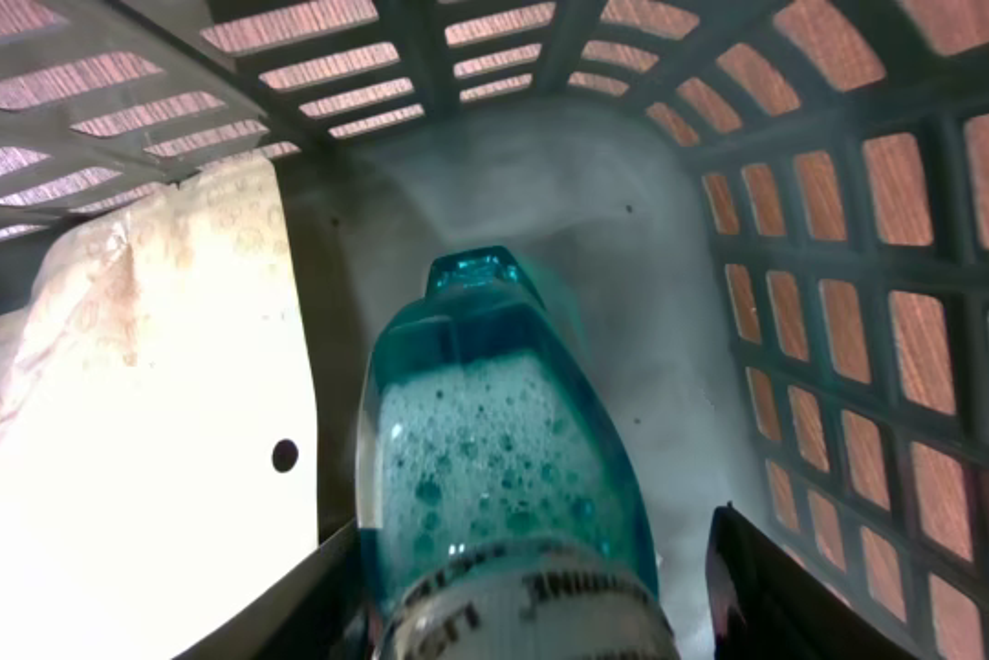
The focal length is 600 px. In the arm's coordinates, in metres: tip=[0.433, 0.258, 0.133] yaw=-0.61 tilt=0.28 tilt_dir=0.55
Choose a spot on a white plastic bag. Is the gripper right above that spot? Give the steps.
White plastic bag: at (149, 404)
Spot straight below the gripper: (510, 364)
Gap right in the image ≈ -0.092 m
Gap up in the image ≈ 0.004 m
Image right, in the arm's axes = (cos(yaw), sin(yaw)) = (cos(-0.61), sin(-0.61)) = (0.820, -0.573)
Image up, in the arm's axes = (-sin(yaw), cos(yaw)) = (0.573, 0.820)
Move = gap right · image right + gap up · image up = -0.092 · (0.820, -0.573) + 0.004 · (0.573, 0.820) = (-0.073, 0.056) m
New position = tip + move = (0.433, 0.258) + (-0.073, 0.056) = (0.360, 0.314) m
Distance to move = √((-0.073)² + 0.056²) = 0.092 m
Lined up (within 0.02 m)? 0.092 ≥ 0.02, so no
